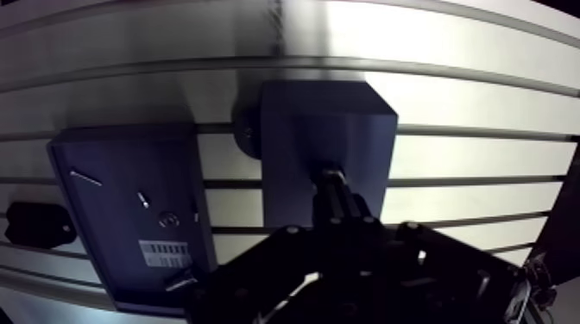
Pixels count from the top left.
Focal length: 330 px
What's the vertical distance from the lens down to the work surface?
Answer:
22.9cm.
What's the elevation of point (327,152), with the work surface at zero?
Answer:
7.0cm.
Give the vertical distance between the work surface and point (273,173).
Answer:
7.0cm.
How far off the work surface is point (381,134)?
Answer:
7.0cm.
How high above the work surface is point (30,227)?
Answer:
2.0cm.
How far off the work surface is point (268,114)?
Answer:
6.9cm.
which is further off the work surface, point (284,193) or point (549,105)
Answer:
Point (284,193).
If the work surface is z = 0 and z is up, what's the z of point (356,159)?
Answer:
7.0cm.
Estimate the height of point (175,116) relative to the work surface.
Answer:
0.0cm.
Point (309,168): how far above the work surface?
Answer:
7.0cm.
